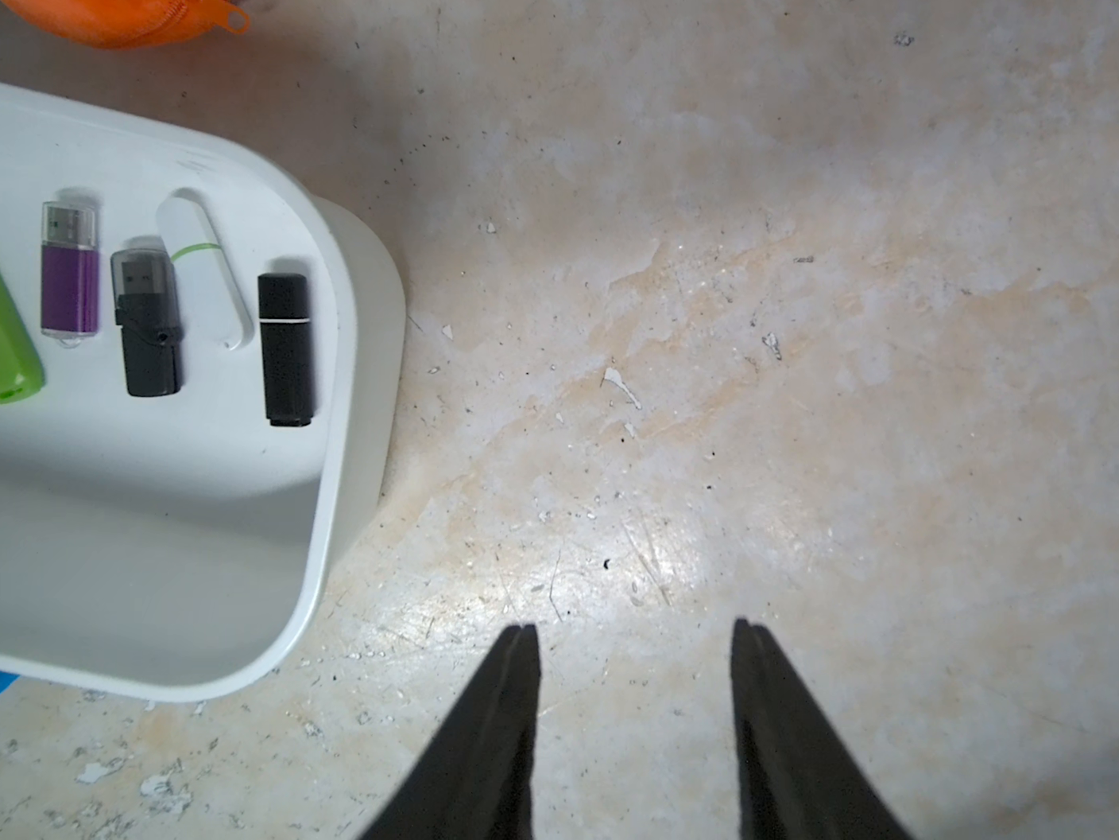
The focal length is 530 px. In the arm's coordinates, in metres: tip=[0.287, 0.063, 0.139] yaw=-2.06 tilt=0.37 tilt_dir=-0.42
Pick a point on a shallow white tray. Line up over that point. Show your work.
Shallow white tray: pixel (88, 536)
Going straight down, the gripper lands at: (621, 453)
Offset right in the image: about -0.214 m
Offset up in the image: about -0.029 m
Image right, in the arm's axes = (cos(yaw), sin(yaw)) = (cos(-2.06), sin(-2.06)) = (-0.470, -0.883)
Image up, in the arm's axes = (-sin(yaw), cos(yaw)) = (0.883, -0.470)
Move = offset right * image right + offset up * image up = -0.214 * (-0.470, -0.883) + (-0.029) * (0.883, -0.470) = (0.075, 0.203) m
Target = tip + move = (0.287, 0.063) + (0.075, 0.203) = (0.362, 0.266) m
Length of the move = sqrt(0.075^2 + 0.203^2) = 0.216 m
Already lined up (within 0.02 m)? 0.216 >= 0.02, so no
